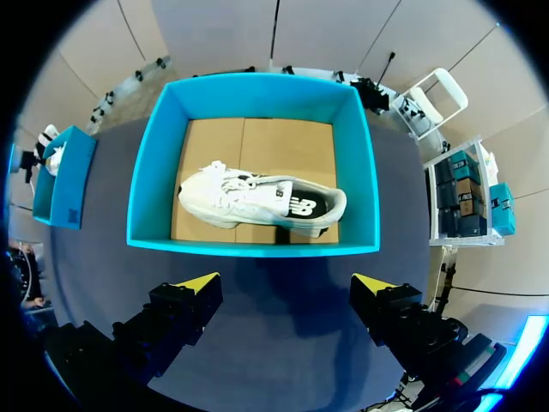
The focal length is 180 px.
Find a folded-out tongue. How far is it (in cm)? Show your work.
Pixel: (273, 196)
Edges: (246, 192), (289, 199)
Size in pixels = sqrt((289 - 246)**2 + (199 - 192)**2) = 44 px
True size ~ 6.4 cm
Depth = focal length * true size / size in pixels = 180 * 6.4 / 44 = 26.2 cm
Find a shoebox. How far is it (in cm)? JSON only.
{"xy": [244, 99], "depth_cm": 31.2}
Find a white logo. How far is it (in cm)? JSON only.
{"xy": [304, 206], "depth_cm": 32.1}
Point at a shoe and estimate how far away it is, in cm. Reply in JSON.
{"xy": [224, 196], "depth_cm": 26.4}
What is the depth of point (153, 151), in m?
0.237
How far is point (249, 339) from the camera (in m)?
0.315
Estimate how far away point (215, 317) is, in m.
0.314
